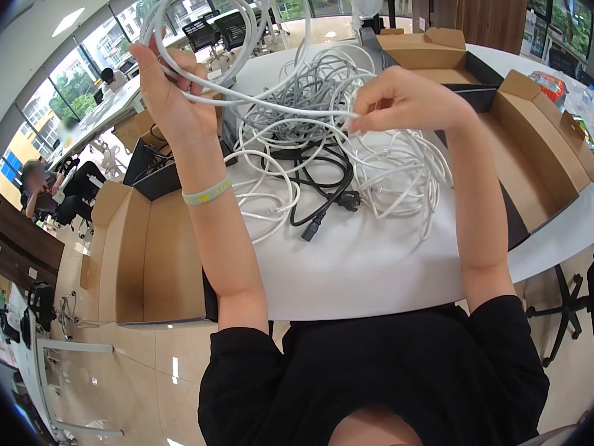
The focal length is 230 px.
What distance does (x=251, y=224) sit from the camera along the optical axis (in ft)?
1.337

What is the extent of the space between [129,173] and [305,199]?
484 millimetres

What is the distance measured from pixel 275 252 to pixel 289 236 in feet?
0.114

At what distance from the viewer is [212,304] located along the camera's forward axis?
0.953ft

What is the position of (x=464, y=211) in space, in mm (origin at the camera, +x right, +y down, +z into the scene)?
(202, -11, 222)

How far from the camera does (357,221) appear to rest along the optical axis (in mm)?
368

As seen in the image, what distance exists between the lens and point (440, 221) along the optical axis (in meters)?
0.327

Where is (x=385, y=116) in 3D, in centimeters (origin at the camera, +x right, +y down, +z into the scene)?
(7.5, -9.0, 17.0)

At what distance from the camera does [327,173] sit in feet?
1.371

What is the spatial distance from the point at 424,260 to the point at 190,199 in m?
0.323

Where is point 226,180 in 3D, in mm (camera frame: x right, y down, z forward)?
(-74, -44, 231)

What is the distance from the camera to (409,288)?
0.942 ft

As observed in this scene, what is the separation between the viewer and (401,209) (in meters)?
0.359

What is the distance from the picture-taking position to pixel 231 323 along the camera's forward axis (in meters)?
0.272

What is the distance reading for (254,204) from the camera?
1.400ft
